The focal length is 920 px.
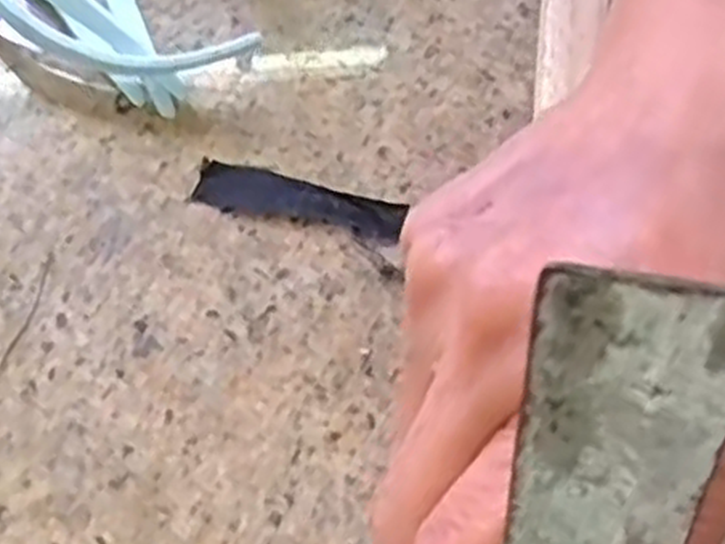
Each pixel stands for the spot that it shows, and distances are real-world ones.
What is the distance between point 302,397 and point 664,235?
133 mm

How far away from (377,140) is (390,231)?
3.3 cm

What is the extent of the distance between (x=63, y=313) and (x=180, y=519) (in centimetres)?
6.6

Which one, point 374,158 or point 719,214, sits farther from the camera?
point 374,158

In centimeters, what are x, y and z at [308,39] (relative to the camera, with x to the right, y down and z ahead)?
(-1.8, -7.6, 30.3)

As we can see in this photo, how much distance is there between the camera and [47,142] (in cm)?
27.7

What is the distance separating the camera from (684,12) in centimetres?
16.9

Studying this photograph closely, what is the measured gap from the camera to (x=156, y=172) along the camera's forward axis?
0.901 feet

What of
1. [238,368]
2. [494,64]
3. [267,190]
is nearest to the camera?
[238,368]

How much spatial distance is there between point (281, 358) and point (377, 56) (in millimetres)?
110

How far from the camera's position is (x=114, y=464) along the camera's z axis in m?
0.233

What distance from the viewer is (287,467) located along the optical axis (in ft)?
0.776

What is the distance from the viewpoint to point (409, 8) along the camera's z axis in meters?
0.313

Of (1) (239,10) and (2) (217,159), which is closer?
(2) (217,159)

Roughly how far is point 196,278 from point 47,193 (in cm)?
5.3

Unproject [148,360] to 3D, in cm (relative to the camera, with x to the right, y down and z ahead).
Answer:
(-5.8, 2.4, 24.7)

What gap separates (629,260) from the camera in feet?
0.431

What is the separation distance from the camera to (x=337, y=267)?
265 millimetres

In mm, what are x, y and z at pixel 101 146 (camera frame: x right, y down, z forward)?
(-79, -38, 278)

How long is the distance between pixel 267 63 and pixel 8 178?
88 mm

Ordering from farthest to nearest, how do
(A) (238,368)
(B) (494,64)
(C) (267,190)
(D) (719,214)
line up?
(B) (494,64) → (C) (267,190) → (A) (238,368) → (D) (719,214)

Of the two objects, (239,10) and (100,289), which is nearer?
(100,289)

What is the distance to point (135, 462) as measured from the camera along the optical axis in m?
0.233
